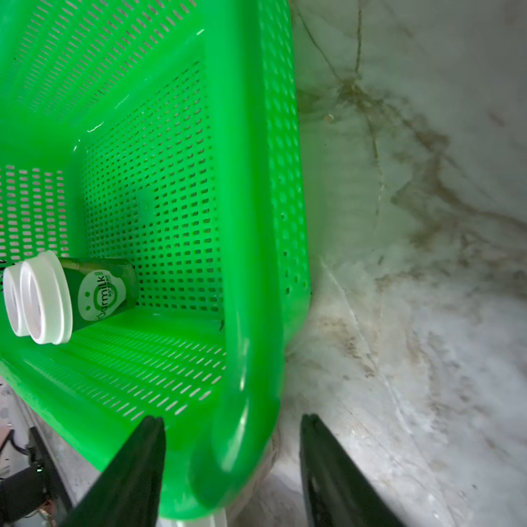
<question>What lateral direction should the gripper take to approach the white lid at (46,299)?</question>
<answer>left</answer>
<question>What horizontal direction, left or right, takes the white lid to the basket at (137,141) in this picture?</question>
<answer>right</answer>
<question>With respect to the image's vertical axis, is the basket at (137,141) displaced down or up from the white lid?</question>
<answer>up</answer>
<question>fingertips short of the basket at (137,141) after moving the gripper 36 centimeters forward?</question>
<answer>no</answer>
